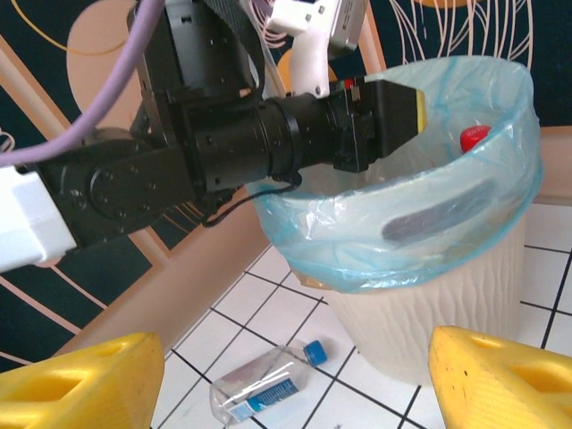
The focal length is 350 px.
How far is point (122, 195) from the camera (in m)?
0.201
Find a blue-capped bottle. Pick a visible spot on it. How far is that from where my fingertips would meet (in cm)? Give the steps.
Where the fingertips would meet: pixel (293, 348), depth ≈ 9.3 cm
Blue-capped bottle: pixel (264, 386), depth ≈ 45.1 cm
Forward = object depth − fingertip depth = 45.1 − 9.3 = 35.8 cm
Right of the fingertips ≈ -3.0 cm
Down from the fingertips ≈ 18.1 cm
Straight-line distance = √(forward² + right² + down²) = √(35.8² + (-3.0)² + 18.1²) = 40.2 cm
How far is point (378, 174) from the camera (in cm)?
46.4
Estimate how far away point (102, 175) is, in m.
0.193
